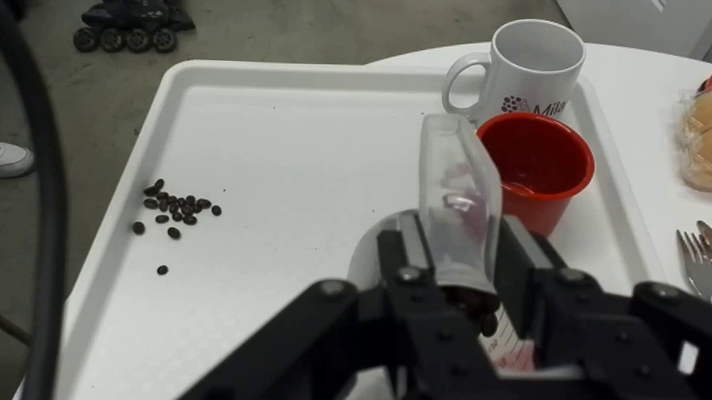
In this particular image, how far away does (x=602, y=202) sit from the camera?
46.9cm

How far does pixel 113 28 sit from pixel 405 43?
101.3cm

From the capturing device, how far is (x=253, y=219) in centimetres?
46.6

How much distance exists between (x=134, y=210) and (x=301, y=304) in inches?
15.24

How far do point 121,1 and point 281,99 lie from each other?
5.107ft

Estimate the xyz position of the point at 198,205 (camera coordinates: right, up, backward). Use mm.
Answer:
(-142, -5, -474)

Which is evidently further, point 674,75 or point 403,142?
point 674,75

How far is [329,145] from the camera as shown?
1.697 ft

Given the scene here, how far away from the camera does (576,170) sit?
41.0 centimetres

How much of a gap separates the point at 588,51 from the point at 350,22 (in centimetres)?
139.9

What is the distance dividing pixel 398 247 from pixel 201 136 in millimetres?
420

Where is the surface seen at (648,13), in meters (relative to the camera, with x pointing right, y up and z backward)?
(0.727, 0.467, -1.301)

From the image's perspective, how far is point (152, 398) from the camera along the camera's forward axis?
373 millimetres

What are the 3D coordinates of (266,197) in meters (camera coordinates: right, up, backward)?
(-0.082, 0.002, -0.481)

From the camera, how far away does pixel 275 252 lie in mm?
446

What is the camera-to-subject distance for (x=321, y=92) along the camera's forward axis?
0.563 m

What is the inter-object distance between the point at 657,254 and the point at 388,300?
399 millimetres

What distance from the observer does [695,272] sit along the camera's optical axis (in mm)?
422

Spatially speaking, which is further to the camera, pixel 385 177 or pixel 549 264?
pixel 385 177

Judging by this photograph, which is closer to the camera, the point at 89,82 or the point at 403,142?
the point at 403,142

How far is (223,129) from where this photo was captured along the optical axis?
0.534 m

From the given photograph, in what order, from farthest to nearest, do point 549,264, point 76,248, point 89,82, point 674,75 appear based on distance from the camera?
point 89,82 → point 76,248 → point 674,75 → point 549,264

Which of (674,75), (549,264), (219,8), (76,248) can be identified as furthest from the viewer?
(219,8)
